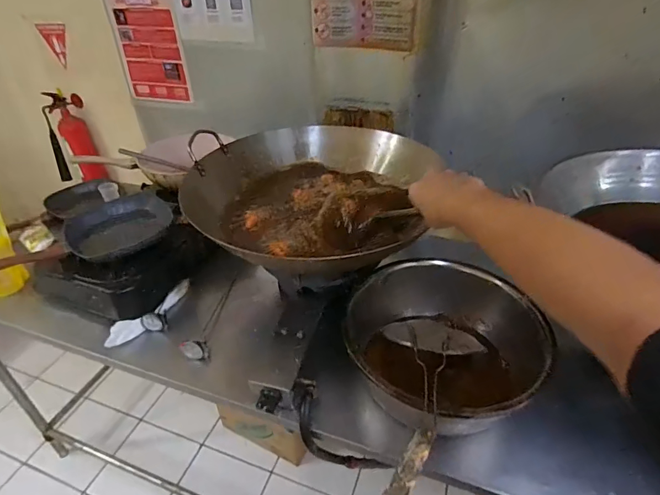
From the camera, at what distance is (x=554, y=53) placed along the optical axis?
1.15 m

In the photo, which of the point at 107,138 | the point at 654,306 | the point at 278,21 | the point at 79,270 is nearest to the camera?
the point at 654,306

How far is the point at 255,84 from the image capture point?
137.6cm

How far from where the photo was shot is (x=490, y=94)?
1328mm

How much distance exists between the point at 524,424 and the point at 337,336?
0.38 meters

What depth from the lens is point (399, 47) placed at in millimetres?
1058

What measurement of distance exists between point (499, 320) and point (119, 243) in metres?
0.86

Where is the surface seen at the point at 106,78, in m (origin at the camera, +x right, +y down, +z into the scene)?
(-0.890, -0.675, 1.635)

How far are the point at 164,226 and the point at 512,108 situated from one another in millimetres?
1092

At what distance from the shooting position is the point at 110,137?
172.5 cm

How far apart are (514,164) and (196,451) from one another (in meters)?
1.51

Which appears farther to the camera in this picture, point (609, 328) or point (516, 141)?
point (516, 141)

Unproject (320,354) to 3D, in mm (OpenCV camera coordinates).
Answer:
(-22, 230, 887)

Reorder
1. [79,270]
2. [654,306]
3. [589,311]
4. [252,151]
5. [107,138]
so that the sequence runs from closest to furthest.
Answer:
[654,306] → [589,311] → [79,270] → [252,151] → [107,138]

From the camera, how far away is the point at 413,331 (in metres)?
0.77

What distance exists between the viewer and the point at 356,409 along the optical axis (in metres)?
0.86

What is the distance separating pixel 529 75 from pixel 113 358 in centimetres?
132.1

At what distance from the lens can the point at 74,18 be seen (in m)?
1.50

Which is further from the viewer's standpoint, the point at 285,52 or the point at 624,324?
the point at 285,52

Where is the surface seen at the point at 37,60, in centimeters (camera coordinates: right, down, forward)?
(-114.2, -72.9, 159.3)

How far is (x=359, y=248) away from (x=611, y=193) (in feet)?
1.68

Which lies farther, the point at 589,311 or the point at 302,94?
the point at 302,94

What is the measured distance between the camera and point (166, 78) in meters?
1.45
